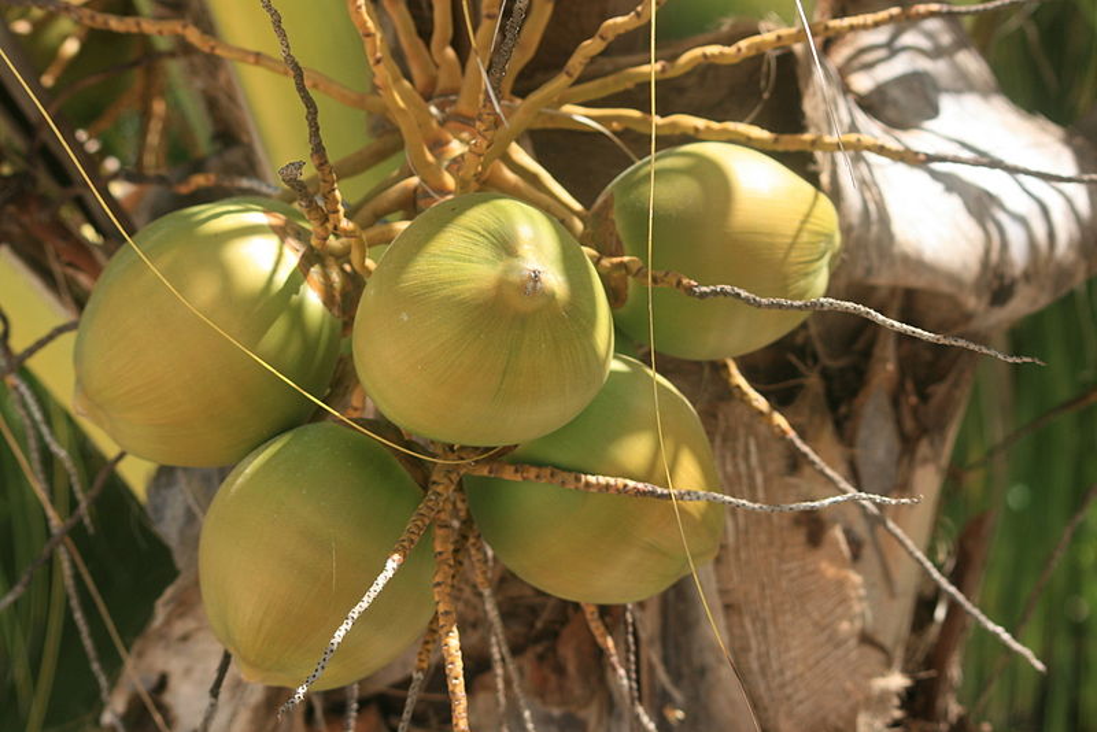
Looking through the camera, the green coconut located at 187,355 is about 1.24 m away.
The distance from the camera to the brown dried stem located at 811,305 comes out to 1.21 m.
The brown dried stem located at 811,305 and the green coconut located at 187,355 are 0.47 m apart.
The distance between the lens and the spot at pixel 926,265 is 1.62 m.
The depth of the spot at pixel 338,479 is 1.24 m.
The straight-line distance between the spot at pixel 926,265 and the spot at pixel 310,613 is 0.73 m.
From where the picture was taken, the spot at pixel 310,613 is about 1.22 m away.
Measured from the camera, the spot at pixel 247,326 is 1.25 m away.
